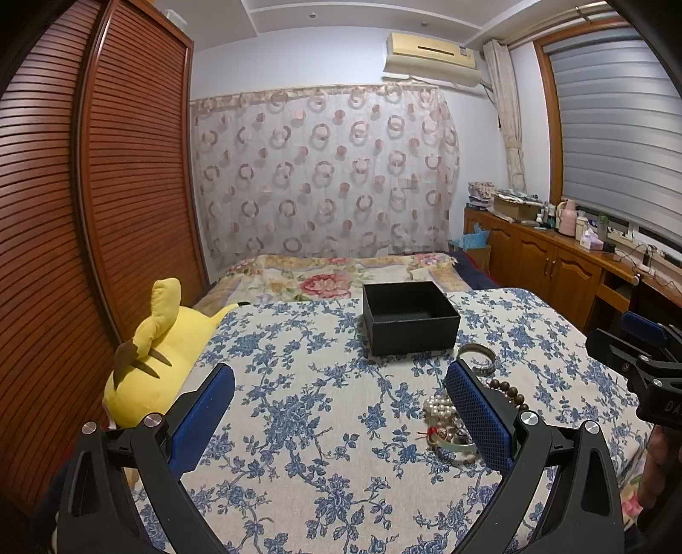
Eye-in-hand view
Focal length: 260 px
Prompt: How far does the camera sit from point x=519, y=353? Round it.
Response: 33 centimeters

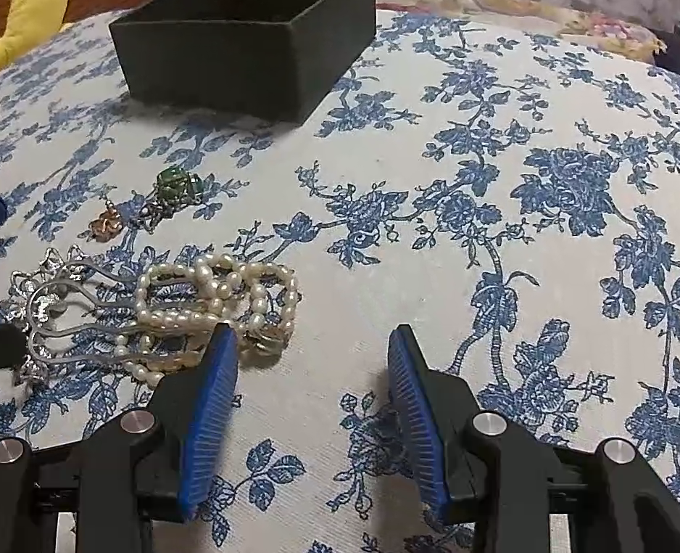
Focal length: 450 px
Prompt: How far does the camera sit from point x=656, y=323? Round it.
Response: 14 centimeters

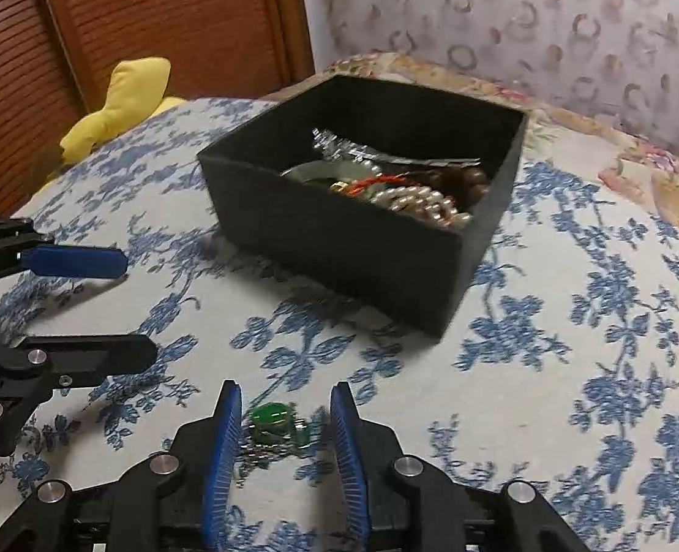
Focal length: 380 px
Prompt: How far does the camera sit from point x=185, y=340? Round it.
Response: 16 centimeters

